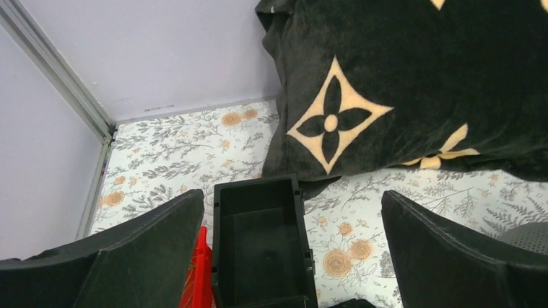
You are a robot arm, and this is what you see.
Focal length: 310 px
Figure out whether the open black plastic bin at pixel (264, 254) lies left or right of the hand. left
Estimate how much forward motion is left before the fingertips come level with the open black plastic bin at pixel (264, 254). 9.9 cm
